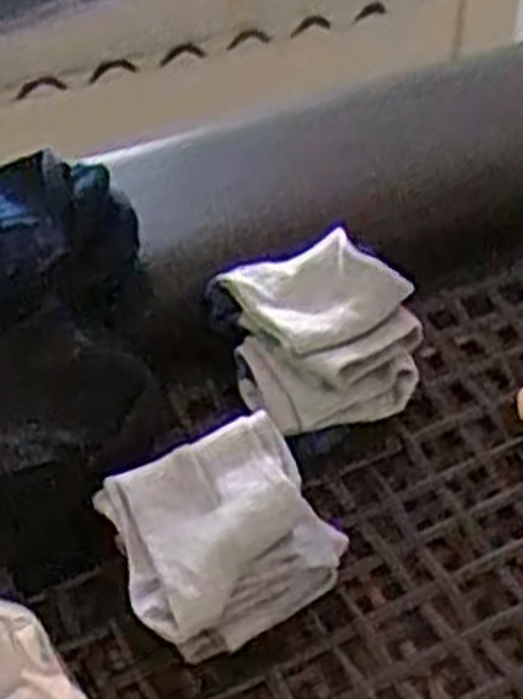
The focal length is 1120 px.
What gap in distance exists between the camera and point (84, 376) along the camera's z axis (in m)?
0.654

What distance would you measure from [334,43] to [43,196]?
36.99 inches

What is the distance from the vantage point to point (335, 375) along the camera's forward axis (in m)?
0.615

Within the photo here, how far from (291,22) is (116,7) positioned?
9.68 inches

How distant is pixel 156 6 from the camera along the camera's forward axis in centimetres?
132.7

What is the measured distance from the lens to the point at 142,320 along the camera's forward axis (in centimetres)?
65.7

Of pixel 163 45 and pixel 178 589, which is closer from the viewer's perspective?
pixel 178 589

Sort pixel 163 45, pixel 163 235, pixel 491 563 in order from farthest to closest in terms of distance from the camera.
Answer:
pixel 163 45, pixel 163 235, pixel 491 563

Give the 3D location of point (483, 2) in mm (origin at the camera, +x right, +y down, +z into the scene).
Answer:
(305, -468, 1584)

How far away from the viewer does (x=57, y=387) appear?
2.138 ft

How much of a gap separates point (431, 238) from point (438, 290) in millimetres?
35

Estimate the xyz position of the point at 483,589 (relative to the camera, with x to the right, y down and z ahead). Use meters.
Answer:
(0.120, 0.130, 0.591)

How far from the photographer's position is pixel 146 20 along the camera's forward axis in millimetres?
1332

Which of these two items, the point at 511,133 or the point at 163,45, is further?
the point at 163,45

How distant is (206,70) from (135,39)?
12.0 cm

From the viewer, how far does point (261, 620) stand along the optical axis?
54.9cm

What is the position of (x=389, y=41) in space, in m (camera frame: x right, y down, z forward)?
(0.170, -0.400, 1.527)

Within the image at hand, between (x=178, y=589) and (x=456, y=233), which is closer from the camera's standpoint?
(x=178, y=589)

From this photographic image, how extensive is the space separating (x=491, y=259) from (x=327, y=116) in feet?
0.465

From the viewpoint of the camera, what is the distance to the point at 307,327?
2.031 feet

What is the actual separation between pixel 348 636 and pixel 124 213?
26.3cm

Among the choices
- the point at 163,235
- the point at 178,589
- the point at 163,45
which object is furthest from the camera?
the point at 163,45

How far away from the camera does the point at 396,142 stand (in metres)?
0.744
